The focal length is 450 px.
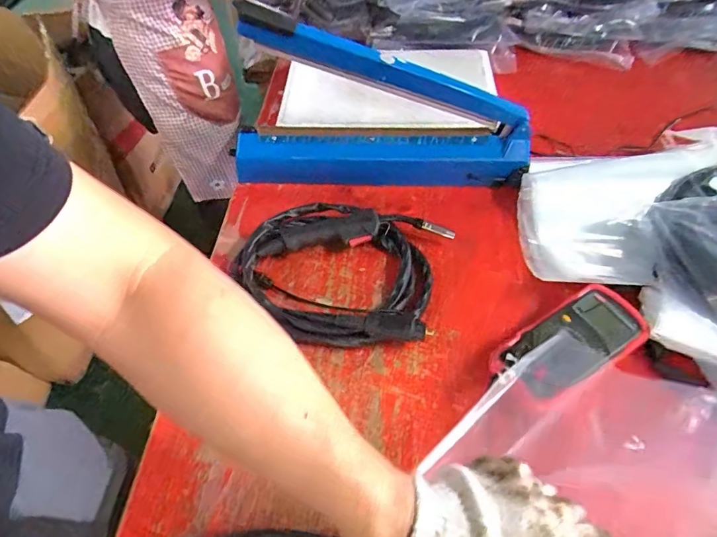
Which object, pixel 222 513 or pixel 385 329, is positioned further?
pixel 385 329

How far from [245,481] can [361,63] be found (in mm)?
578

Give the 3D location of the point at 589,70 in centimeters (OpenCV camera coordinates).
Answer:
(55.7, -47.8, 108.3)

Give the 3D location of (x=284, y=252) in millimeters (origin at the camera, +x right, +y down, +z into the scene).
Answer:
(-118, -26, 719)

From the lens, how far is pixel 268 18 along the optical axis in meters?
0.608

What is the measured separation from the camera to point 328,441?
28.3 cm

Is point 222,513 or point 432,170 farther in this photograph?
point 432,170

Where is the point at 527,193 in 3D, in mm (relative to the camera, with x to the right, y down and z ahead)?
(280, -125, 745)

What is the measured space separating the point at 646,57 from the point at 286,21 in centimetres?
90.0

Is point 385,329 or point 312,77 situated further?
point 312,77

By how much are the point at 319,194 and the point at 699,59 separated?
981 millimetres

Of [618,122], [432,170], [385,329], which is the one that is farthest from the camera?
[618,122]

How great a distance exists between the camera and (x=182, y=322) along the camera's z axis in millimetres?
272

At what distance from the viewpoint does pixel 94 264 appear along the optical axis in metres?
0.252

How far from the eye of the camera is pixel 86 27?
952 millimetres

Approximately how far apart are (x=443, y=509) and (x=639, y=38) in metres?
1.230

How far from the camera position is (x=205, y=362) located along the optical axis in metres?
0.276

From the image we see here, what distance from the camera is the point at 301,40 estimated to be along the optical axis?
645 mm

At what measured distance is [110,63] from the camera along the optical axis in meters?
1.000

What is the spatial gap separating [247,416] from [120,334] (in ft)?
0.293

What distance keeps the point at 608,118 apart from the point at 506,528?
125.1cm

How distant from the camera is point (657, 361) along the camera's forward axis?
0.585 meters

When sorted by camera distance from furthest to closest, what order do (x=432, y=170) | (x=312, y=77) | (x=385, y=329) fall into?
(x=312, y=77)
(x=432, y=170)
(x=385, y=329)
